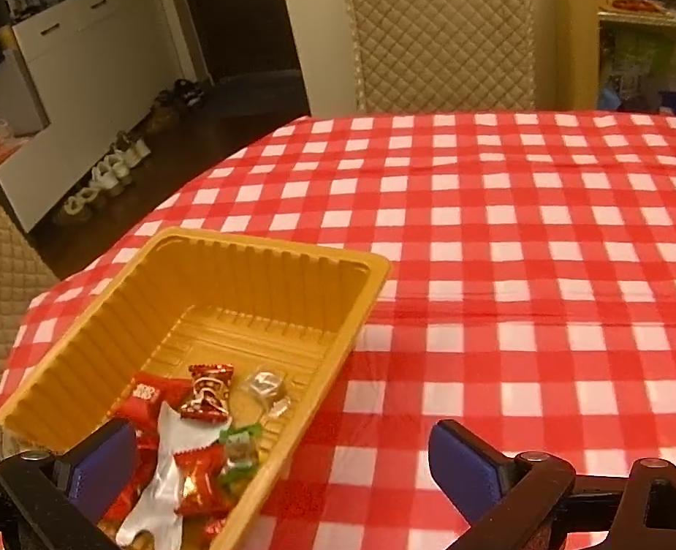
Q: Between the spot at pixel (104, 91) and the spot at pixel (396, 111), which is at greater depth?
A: Farther: the spot at pixel (104, 91)
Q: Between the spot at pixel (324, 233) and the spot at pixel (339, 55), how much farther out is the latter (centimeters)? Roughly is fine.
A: My estimate is 94 centimetres.
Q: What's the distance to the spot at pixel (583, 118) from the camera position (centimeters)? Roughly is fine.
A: It's 66 centimetres away.
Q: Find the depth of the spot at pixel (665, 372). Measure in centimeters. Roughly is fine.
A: 35 centimetres, roughly.
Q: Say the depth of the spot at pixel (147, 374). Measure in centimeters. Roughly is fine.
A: Estimated at 42 centimetres.
